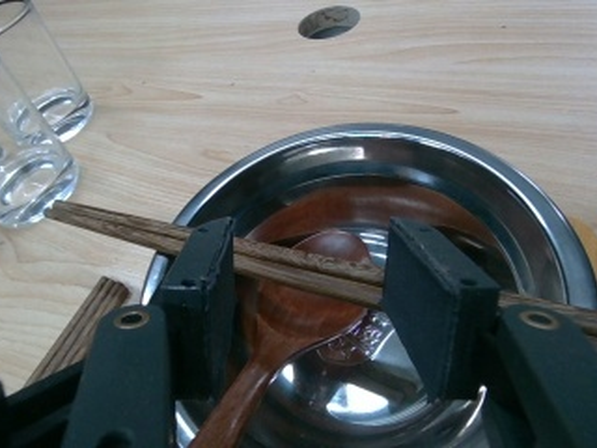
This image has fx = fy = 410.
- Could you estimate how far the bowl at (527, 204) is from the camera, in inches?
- 5.1 in from the camera.
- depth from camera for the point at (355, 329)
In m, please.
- Close to 0.160 m.
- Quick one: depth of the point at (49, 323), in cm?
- Maybe 19.9 cm.
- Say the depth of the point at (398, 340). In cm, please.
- Roughly 15.7 cm.
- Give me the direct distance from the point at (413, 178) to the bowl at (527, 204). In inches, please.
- I get 1.7 in.
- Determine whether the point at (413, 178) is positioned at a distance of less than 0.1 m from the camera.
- no
